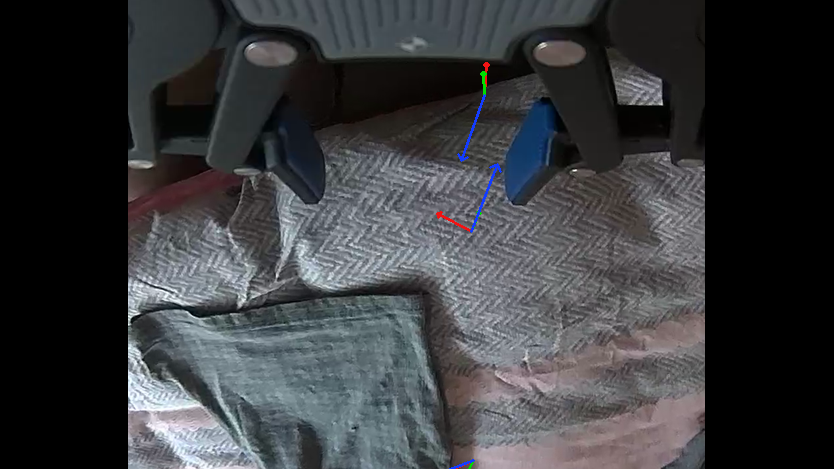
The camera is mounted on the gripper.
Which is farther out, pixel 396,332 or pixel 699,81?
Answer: Pixel 396,332
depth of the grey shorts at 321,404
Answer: 461 millimetres
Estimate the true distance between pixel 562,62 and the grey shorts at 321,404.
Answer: 453 millimetres
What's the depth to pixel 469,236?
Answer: 367 millimetres
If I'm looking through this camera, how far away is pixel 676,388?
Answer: 442 millimetres
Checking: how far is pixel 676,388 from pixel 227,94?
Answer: 506 millimetres
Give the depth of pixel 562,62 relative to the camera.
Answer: 67 millimetres
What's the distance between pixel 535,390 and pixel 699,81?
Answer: 415 millimetres
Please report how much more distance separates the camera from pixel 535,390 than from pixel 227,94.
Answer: 363 millimetres
